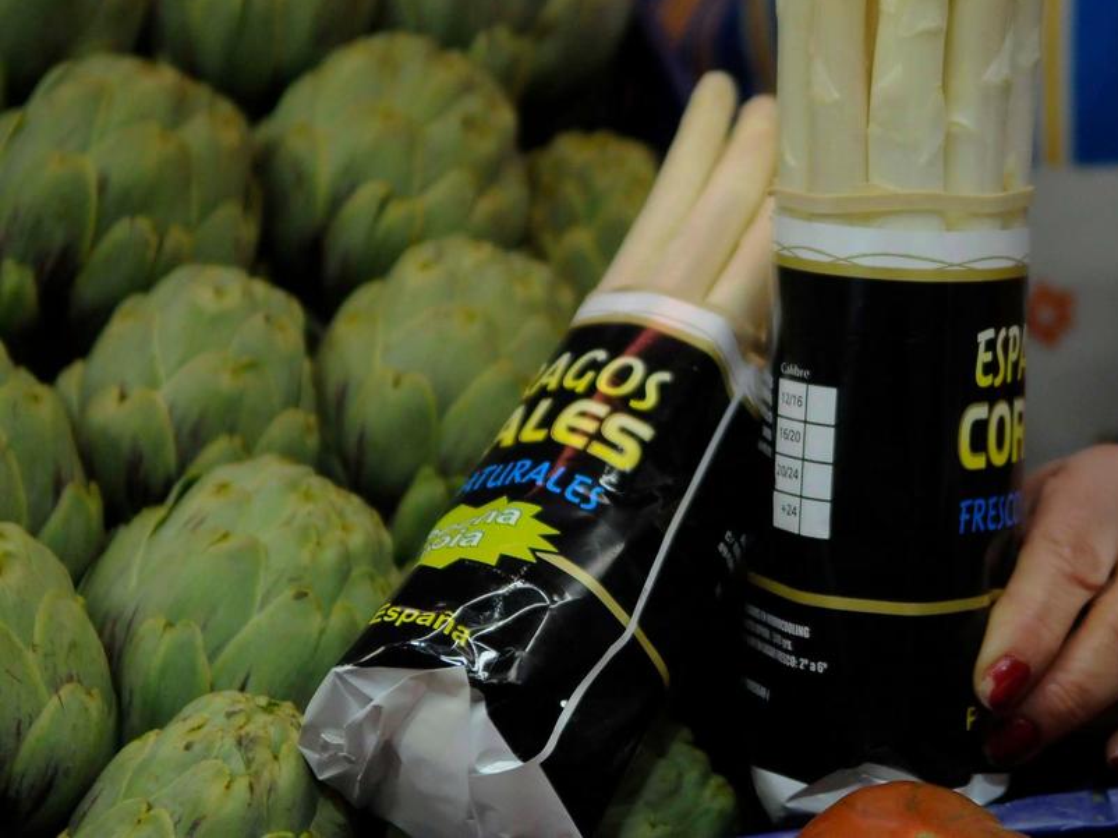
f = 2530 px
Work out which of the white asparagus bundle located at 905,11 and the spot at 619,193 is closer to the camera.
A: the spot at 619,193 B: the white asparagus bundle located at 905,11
B
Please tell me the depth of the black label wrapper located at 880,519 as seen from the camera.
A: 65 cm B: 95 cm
A
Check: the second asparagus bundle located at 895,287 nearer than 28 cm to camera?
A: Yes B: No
B
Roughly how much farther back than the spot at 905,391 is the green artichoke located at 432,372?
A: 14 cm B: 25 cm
A
